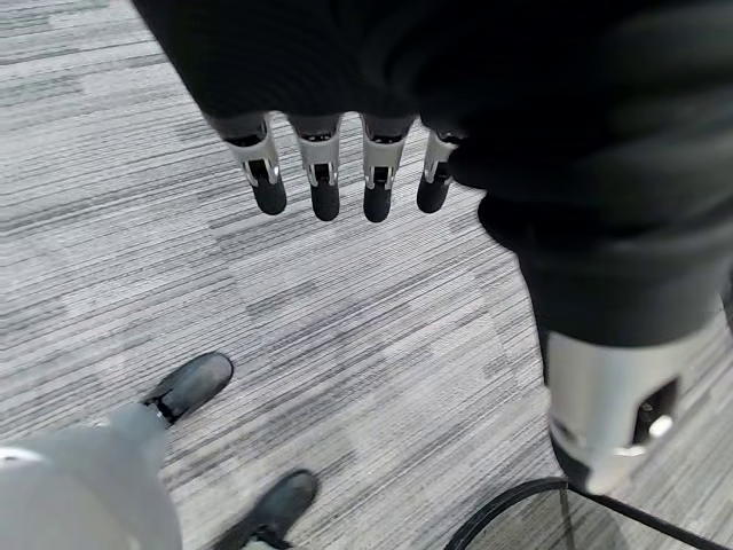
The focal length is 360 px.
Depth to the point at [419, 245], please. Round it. 70 cm
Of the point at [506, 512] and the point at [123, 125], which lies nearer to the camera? the point at [123, 125]
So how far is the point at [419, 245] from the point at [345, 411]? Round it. 34 cm
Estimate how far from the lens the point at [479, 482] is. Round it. 72 cm
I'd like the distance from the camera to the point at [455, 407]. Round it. 71 cm
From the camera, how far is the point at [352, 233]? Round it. 66 cm
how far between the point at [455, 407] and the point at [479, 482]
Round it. 16 cm
